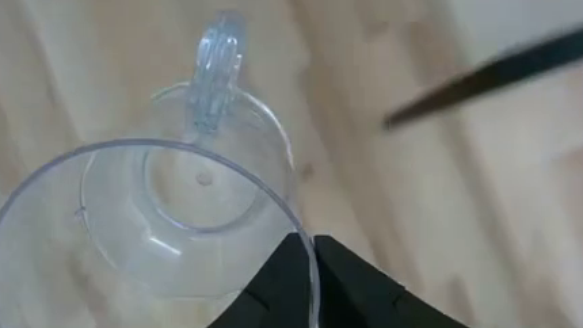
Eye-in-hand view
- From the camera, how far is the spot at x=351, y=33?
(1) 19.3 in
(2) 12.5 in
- 2
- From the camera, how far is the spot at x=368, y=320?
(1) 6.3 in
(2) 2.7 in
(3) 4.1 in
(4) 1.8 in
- 2
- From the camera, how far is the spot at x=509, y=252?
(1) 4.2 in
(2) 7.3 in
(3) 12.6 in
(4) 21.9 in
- 3
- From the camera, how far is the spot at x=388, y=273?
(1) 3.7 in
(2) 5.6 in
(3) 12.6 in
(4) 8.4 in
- 3
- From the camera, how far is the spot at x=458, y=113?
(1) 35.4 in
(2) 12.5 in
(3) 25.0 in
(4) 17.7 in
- 2
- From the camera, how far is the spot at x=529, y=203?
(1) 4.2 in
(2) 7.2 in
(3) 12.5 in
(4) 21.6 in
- 3
